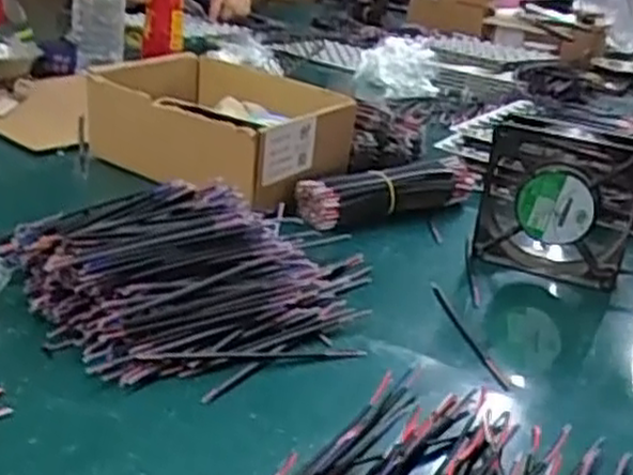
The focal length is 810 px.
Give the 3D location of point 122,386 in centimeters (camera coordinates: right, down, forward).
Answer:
(-11.2, 8.6, 47.2)

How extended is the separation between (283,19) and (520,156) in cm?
143.7

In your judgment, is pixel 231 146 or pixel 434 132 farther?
pixel 434 132

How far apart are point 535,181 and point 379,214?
0.523 ft

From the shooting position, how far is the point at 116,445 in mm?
423

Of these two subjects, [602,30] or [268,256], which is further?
[602,30]

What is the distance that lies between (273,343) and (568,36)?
1.549m

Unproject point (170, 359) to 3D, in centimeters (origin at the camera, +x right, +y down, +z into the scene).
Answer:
(-8.8, 7.4, 48.9)

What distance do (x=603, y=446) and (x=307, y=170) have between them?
407 millimetres

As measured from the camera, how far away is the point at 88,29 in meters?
1.207

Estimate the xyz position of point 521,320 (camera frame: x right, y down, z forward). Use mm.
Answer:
(178, 72, 706)

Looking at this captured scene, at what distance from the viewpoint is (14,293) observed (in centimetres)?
56.4

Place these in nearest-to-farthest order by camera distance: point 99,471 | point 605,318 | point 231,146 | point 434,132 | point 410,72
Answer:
point 99,471, point 605,318, point 231,146, point 434,132, point 410,72

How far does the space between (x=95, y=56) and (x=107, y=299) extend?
824mm

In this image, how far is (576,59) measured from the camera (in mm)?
1743

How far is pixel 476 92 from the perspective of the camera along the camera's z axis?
1416 mm

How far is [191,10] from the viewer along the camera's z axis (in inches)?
78.74

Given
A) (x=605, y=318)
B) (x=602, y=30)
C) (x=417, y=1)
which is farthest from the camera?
(x=417, y=1)

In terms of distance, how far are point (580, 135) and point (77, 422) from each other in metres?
0.463

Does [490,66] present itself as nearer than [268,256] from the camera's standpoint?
No

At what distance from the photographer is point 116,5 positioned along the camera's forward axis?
1.209 metres

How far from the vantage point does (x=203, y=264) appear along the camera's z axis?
559 mm

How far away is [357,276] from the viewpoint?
634mm
